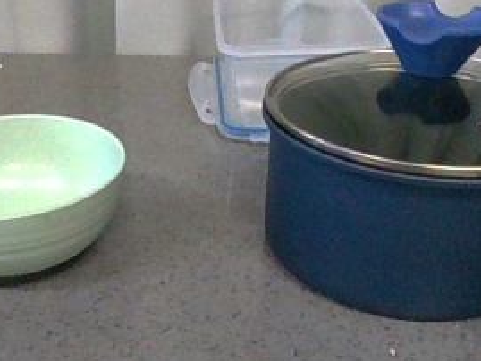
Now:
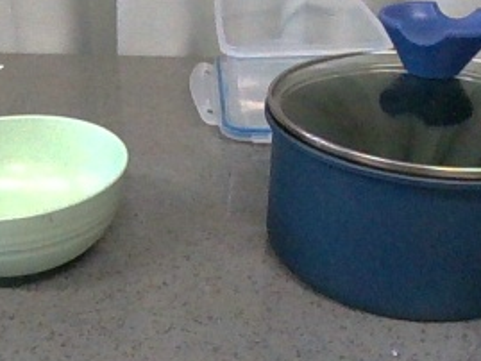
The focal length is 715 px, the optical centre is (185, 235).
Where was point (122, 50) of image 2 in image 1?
[120, 50]
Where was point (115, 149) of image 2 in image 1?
[113, 148]
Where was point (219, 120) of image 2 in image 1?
[217, 119]
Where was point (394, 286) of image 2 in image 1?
[392, 285]
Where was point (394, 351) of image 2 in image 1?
[392, 350]
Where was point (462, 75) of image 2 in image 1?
[459, 74]
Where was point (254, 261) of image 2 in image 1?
[252, 261]
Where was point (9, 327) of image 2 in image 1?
[6, 327]
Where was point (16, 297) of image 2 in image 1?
[14, 297]
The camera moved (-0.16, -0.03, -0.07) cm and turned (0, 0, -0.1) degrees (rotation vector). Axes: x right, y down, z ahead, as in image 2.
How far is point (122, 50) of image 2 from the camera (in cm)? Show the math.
Match in image 1: (120, 50)
Lens distortion: small
Corrected for the turn = (120, 50) rotated by (0, 0, 0.1) degrees = (120, 50)
Parallax in x = 120 - 122 = -2 px, too small to triangulate
Estimated depth ≈ 75.4 cm
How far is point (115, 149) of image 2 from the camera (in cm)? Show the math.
Match in image 1: (113, 148)
Lens distortion: small
Corrected for the turn = (113, 148) rotated by (0, 0, 0.1) degrees = (113, 148)
Parallax in x = 113 - 115 = -2 px, too small to triangulate
Estimated depth ≈ 41.4 cm
